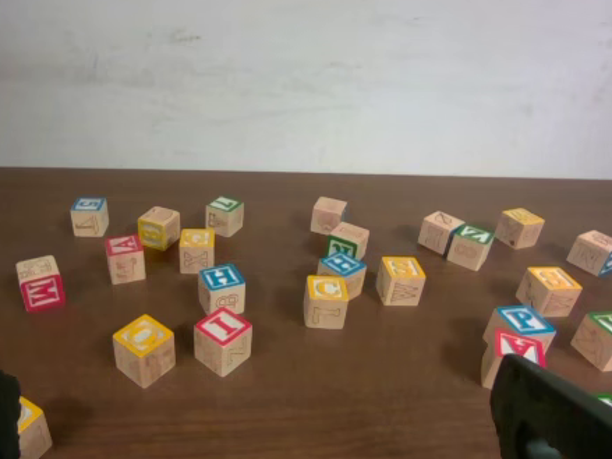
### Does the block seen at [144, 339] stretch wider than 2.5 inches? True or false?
False

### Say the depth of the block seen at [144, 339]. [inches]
11.9 inches

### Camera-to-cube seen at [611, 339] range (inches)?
12.8 inches

